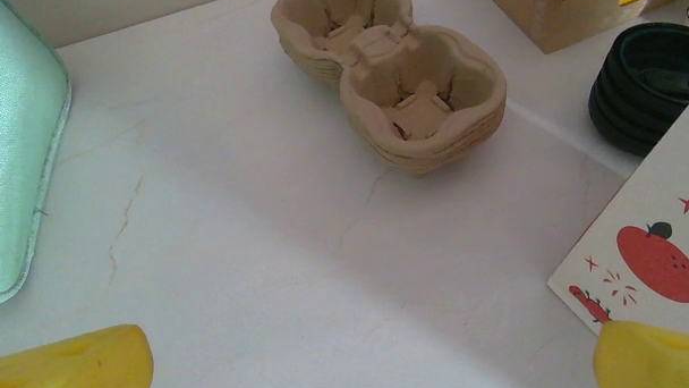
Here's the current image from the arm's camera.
The remaining forward travel before the fingers are even with the brown pulp cup carrier @ [422, 93] is 286 millimetres.
The lateral shift required before the jaws line up with the brown pulp cup carrier @ [422, 93] is 44 millimetres right.
